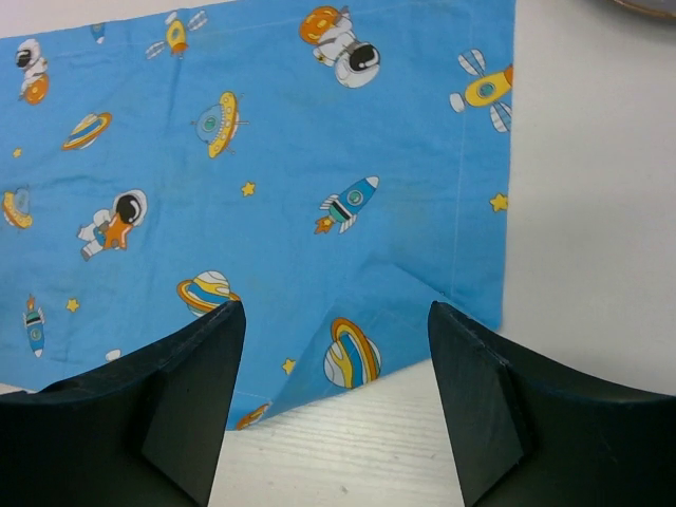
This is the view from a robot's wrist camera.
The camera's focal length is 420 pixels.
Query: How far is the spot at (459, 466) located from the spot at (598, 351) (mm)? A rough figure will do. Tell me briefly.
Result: Taking depth into account, the spot at (459, 466) and the spot at (598, 351) are 172 mm apart.
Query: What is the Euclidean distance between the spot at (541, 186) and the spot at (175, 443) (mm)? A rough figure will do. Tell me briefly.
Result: The distance separating the spot at (541, 186) and the spot at (175, 443) is roughly 252 mm.
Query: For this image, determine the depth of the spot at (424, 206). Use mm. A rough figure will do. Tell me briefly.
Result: From the viewpoint of this photo, the spot at (424, 206) is 282 mm away.
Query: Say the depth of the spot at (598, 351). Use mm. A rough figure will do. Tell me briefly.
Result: The camera is separated from the spot at (598, 351) by 237 mm.
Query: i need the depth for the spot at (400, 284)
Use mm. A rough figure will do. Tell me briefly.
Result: Along the camera's viewing axis, the spot at (400, 284) is 278 mm out.
